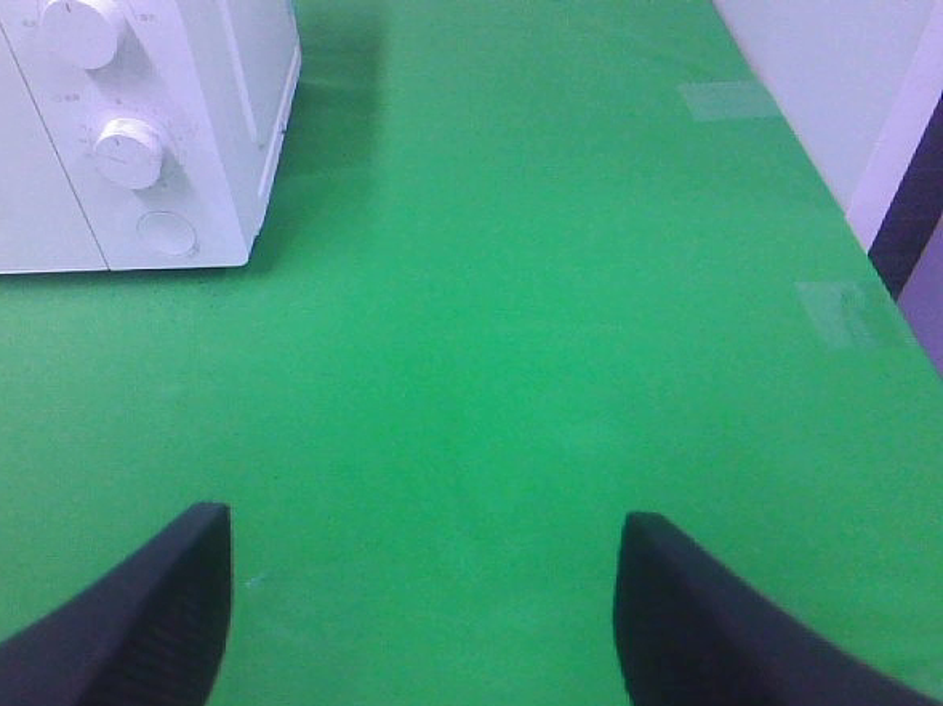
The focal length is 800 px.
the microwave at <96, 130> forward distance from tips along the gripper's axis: 0.371 meters.
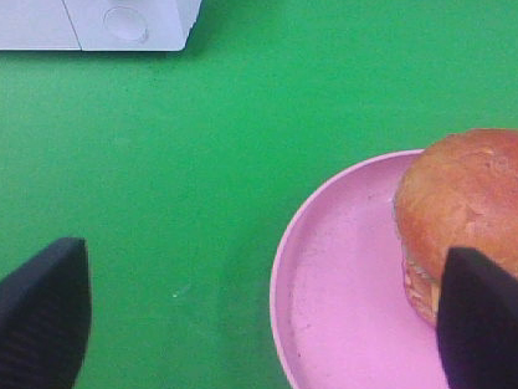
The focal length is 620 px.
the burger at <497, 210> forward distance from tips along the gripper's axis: 0.158 meters.
